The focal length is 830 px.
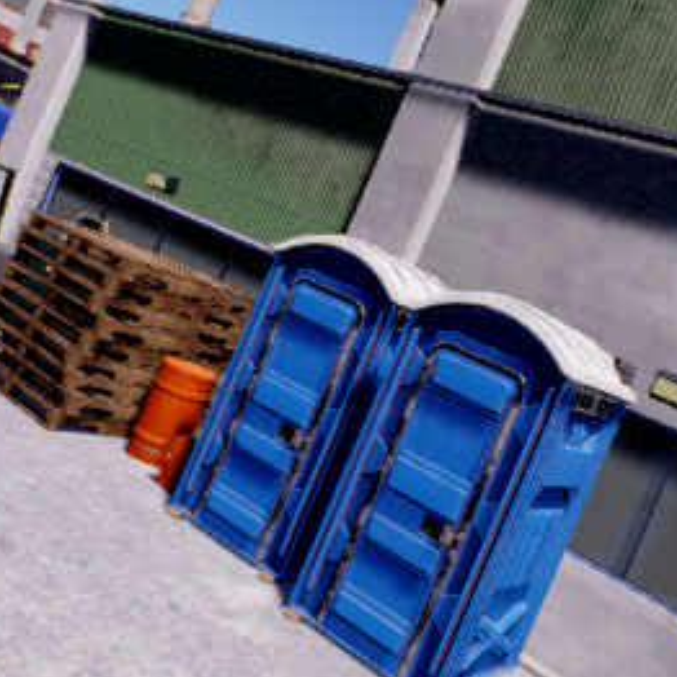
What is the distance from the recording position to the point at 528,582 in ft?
22.2

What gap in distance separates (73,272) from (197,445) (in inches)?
105

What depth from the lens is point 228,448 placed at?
782cm

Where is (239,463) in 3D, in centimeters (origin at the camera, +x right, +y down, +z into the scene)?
(-84, 113, 773)

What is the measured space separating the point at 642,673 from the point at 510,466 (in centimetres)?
261

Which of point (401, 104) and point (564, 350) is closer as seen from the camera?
point (564, 350)

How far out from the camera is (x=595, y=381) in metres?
6.08

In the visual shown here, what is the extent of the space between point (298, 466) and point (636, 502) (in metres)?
3.12

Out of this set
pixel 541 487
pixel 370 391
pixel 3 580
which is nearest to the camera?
pixel 3 580

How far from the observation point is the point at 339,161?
10.4m

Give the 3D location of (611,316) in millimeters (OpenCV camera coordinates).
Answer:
(2682, -219, 7742)

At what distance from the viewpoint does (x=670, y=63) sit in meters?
7.86

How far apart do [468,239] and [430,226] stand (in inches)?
21.2

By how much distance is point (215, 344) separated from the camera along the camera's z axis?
33.4 ft

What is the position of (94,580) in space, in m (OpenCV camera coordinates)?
(-1.66, 1.69, 6.18)

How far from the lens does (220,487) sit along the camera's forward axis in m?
7.78

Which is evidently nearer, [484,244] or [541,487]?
[541,487]

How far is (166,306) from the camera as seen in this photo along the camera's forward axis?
9514 mm

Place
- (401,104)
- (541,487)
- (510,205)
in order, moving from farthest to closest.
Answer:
1. (401,104)
2. (510,205)
3. (541,487)

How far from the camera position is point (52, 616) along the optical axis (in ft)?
18.1

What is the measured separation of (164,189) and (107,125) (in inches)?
91.6

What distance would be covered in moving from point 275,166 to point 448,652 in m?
7.06

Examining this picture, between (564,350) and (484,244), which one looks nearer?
(564,350)
